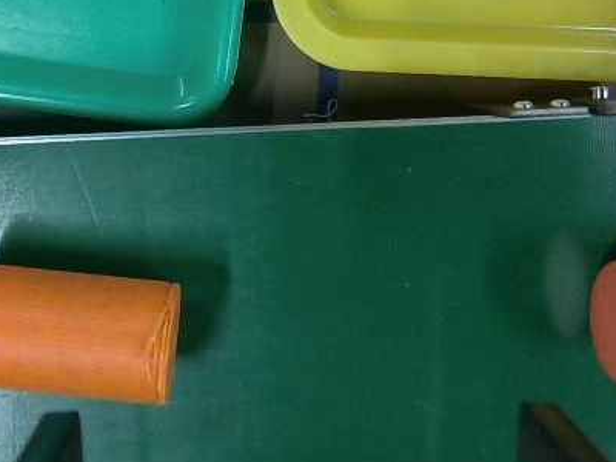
**Question:** Please estimate how far the orange plastic cylinder at column 25, row 327 lies ahead of the gripper tips along its pointing axis. In centimeters, please. Format: JSON
**Answer:** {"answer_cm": 9.6}

**Question:** How far should the hand move laterally to line up with the orange plastic cylinder at column 25, row 327? In centimeters, please. Format: JSON Count left as positive.
**Answer:** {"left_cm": 9.0}

